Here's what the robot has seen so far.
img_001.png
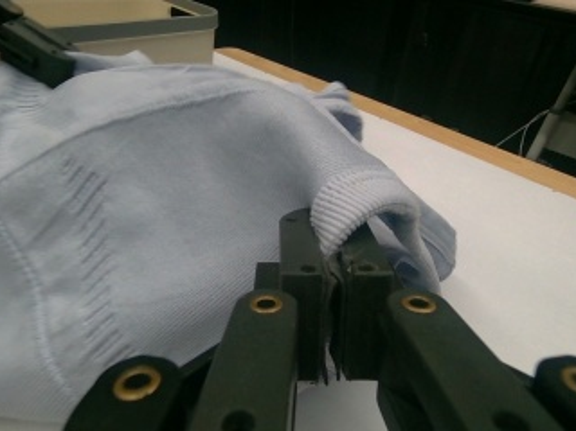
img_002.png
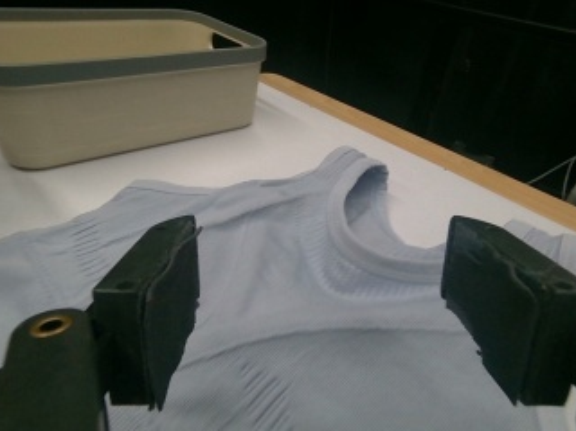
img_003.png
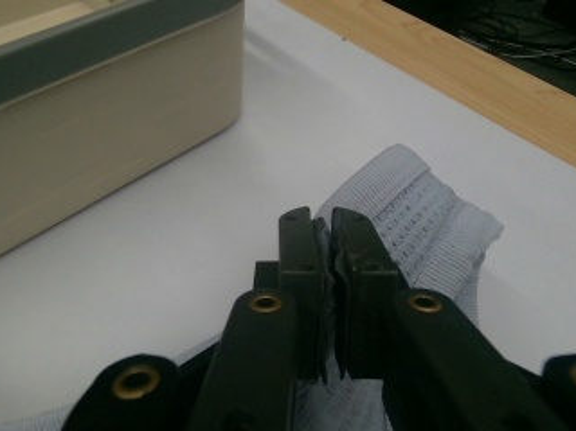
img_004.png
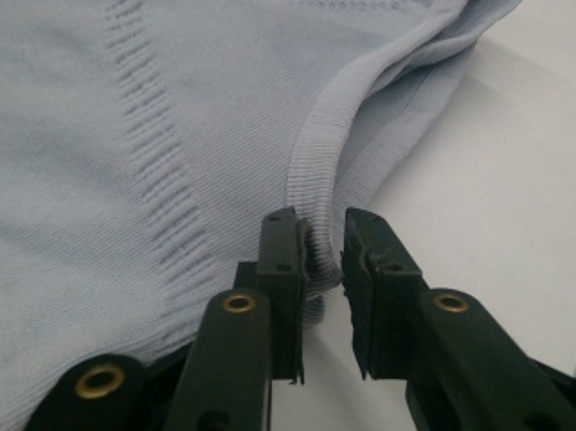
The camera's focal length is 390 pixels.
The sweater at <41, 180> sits 10 centimetres from the camera.
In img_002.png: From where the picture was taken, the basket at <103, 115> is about 33 centimetres away.
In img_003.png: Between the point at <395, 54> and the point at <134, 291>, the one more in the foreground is the point at <134, 291>.
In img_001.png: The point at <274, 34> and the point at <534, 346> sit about 155 centimetres from each other.
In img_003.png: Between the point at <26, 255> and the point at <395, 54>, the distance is 28 centimetres.
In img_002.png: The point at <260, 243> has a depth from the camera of 24 centimetres.
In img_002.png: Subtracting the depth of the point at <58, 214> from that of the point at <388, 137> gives 23 centimetres.
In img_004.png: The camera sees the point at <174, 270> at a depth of 9 centimetres.
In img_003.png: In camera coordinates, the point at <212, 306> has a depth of 17 centimetres.
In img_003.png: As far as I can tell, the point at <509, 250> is 19 centimetres from the camera.
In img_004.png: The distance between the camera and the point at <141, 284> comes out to 9 centimetres.
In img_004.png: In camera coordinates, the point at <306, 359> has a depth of 12 centimetres.
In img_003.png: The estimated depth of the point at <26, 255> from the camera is 18 centimetres.
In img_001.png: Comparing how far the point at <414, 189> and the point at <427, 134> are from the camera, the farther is the point at <427, 134>.
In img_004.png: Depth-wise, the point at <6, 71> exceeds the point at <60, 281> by 3 centimetres.
